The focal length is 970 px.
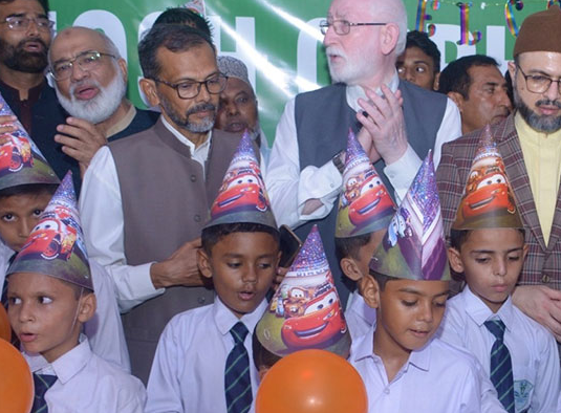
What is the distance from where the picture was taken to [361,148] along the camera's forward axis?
2.71 meters

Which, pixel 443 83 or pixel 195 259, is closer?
pixel 195 259

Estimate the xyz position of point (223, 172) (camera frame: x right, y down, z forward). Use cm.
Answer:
(-19, -11, 328)

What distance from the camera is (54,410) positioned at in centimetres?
241

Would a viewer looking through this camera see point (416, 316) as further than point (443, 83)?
No

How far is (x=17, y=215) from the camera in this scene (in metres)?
3.01

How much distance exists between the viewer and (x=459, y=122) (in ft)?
10.9

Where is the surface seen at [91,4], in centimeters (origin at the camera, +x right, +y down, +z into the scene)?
(-83, -89, 447)

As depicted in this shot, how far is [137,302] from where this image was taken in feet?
10.2

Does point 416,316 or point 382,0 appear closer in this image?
point 416,316

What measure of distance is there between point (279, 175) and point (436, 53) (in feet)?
4.44

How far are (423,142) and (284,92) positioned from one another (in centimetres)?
132

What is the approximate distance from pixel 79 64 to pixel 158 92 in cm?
63

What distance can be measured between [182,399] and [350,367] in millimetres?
1055

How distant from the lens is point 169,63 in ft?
10.4

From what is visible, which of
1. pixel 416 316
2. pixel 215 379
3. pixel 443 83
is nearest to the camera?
pixel 416 316

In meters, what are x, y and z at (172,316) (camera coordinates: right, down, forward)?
(-0.35, 0.36, 3.19)

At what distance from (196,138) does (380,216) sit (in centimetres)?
85

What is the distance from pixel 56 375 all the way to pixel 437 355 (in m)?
0.95

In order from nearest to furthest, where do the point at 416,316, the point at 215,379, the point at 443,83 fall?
1. the point at 416,316
2. the point at 215,379
3. the point at 443,83

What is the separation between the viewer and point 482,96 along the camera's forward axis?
3.96m

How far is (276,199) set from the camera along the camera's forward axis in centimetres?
312

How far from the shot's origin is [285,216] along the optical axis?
3102mm
